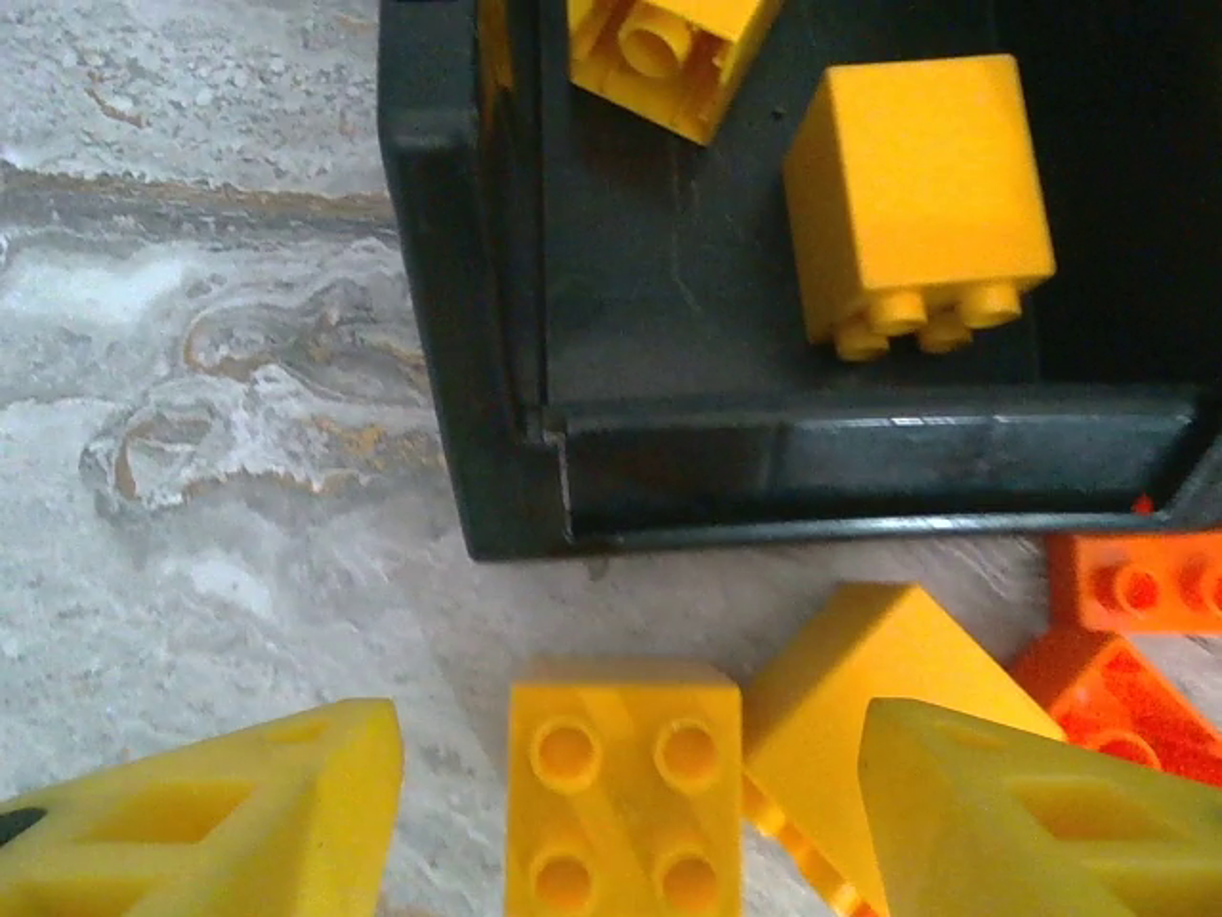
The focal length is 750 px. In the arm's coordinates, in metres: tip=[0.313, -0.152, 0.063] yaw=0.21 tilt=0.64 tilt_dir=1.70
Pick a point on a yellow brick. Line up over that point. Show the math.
Yellow brick: at (625, 746)
Going straight down, the gripper lands at: (627, 732)
Offset right in the picture ≈ 0.000 m
Offset up in the picture ≈ -0.001 m
Picture right, in the arm's axes = (cos(yaw), sin(yaw)) = (cos(0.21), sin(0.21)) = (0.978, 0.208)
Picture up, in the arm's axes = (-sin(yaw), cos(yaw)) = (-0.208, 0.978)
Move = offset right × picture right + offset up × picture up = 0.000 × (0.978, 0.208) + (-0.001) × (-0.208, 0.978) = (0.000, -0.001) m
Target = tip + move = (0.313, -0.152) + (0.000, -0.001) = (0.313, -0.153) m
Distance to move = √(0.000² + (-0.001)²) = 0.001 m
Lined up already (within 0.02 m)? 0.001 < 0.02, so yes
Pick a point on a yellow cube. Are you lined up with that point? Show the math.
Yellow cube: at (663, 58)
Going straight down, the gripper lands at: (627, 732)
Offset right in the picture ≈ 0.007 m
Offset up in the picture ≈ 0.116 m
Picture right, in the arm's axes = (cos(yaw), sin(yaw)) = (cos(0.21), sin(0.21)) = (0.978, 0.208)
Picture up, in the arm's axes = (-sin(yaw), cos(yaw)) = (-0.208, 0.978)
Move = offset right × picture right + offset up × picture up = 0.007 × (0.978, 0.208) + 0.116 × (-0.208, 0.978) = (-0.017, 0.115) m
Target = tip + move = (0.313, -0.152) + (-0.017, 0.115) = (0.296, -0.037) m
Distance to move = √((-0.017)² + 0.115²) = 0.116 m
Lined up (within 0.02 m)? 0.116 ≥ 0.02, so no
